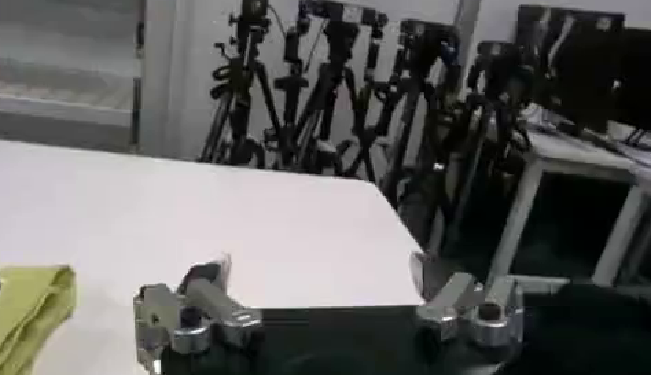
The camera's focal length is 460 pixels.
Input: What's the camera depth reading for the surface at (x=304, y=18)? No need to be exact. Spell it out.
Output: One hundred twenty-five centimetres.
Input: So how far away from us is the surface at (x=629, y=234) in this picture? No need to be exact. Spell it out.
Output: One hundred forty-three centimetres.
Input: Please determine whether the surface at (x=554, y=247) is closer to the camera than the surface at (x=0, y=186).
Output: No.
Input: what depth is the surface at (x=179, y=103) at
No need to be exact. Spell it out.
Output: One hundred sixty-nine centimetres.
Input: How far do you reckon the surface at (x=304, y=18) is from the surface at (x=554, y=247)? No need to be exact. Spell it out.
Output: One hundred twenty-nine centimetres.
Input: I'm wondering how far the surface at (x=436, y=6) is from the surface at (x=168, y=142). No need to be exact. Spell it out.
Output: One hundred seventeen centimetres.
